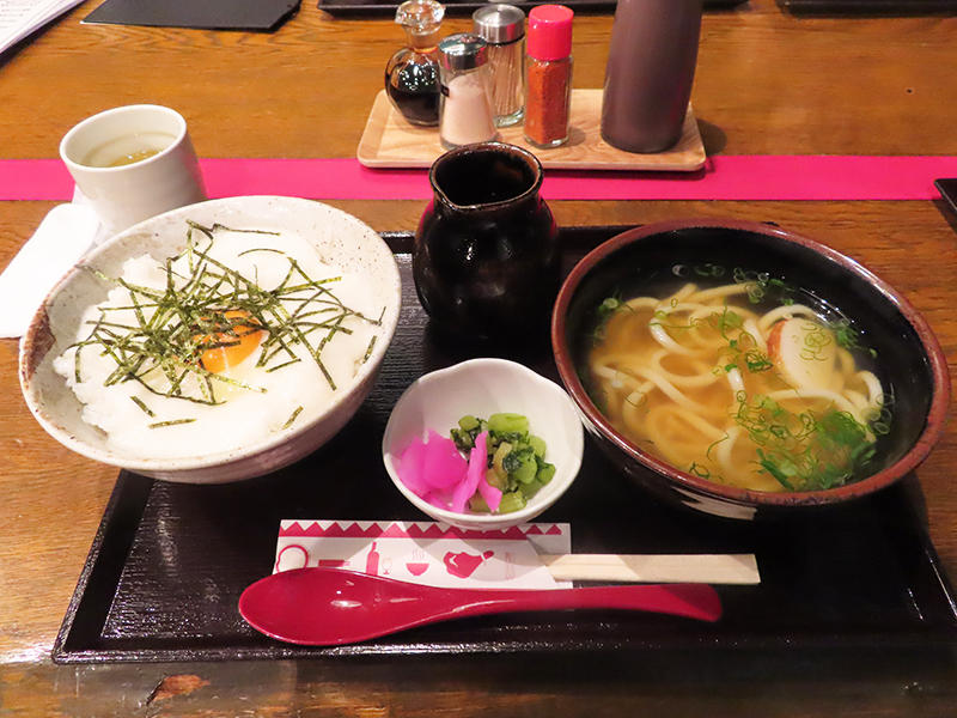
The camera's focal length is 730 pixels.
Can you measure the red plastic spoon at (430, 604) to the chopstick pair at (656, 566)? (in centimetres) Around 9.6 cm, point to point.
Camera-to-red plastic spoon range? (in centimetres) It's roughly 29.7 cm from the lens.
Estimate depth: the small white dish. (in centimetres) Roughly 36.9 cm.
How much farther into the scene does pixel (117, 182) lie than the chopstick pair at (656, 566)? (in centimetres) About 11.6 cm further away.
